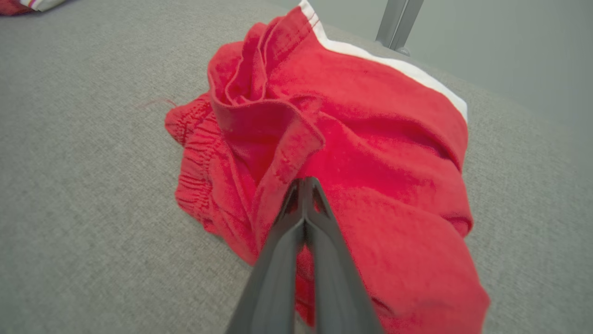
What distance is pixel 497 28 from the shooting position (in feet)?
1.413

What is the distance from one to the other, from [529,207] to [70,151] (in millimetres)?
313

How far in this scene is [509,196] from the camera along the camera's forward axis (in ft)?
0.508

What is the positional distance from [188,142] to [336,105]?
7.8 centimetres

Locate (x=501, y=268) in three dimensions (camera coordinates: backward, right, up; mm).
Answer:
(-125, 115, -57)

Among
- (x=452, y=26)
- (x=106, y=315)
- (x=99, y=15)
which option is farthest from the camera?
(x=452, y=26)

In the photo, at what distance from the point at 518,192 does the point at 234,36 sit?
28.8 centimetres

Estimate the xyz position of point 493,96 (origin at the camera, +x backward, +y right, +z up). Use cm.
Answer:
(-24.5, 21.4, 7.7)

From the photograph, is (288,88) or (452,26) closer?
(288,88)

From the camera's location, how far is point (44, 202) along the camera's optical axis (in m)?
0.128

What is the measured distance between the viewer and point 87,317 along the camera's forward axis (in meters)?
0.101

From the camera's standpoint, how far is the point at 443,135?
0.381 ft

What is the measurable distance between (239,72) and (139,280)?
116 millimetres

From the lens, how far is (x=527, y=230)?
14.1cm

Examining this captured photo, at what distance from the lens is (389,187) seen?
0.350 feet

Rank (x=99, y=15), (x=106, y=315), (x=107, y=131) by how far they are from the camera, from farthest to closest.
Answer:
(x=99, y=15)
(x=107, y=131)
(x=106, y=315)

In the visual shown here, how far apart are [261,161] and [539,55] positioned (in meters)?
0.613

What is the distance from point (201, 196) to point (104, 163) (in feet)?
0.279

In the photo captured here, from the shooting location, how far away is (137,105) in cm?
17.2

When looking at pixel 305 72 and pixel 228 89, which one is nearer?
pixel 228 89

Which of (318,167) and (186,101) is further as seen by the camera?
(186,101)

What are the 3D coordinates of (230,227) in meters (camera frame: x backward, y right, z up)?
(-0.100, -0.029, -0.026)

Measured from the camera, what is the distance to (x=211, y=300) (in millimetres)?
107
